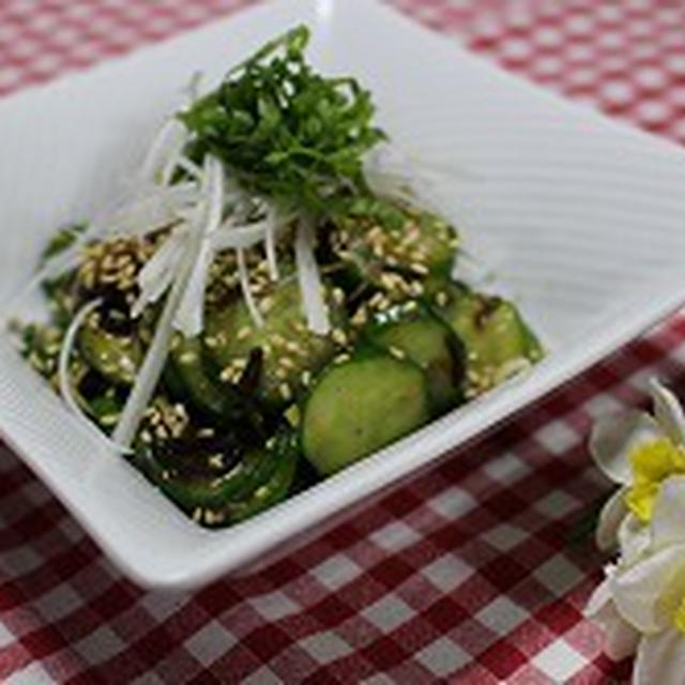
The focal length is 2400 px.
> depth of the green herb garnish at (288, 126)
Round it.
21 inches
> Let me know the depth of the sliced cucumber at (227, 481). Round it.
20 inches
> Checking: how far is the spot at (574, 87) from my camera right now? Round it.
28 inches
> How far from the camera would you say the shredded daikon radish at (167, 316) is? Round it.
21 inches
> Estimate depth: the spot at (413, 187). Round it.
22 inches
